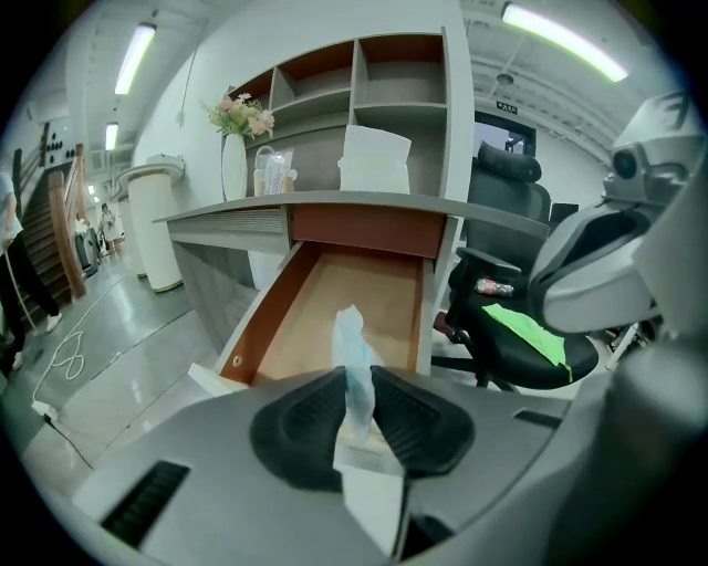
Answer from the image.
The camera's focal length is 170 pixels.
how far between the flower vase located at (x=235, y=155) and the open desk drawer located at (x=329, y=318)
515 mm.

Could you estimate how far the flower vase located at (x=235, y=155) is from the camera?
331 mm.

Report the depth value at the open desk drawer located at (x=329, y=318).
225 mm.

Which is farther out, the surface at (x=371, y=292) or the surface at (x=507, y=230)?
The surface at (x=507, y=230).

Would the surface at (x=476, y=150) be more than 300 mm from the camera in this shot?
Yep.

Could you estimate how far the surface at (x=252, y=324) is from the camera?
172 mm.

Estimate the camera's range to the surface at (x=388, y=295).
235 mm.

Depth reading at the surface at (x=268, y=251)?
259 mm.

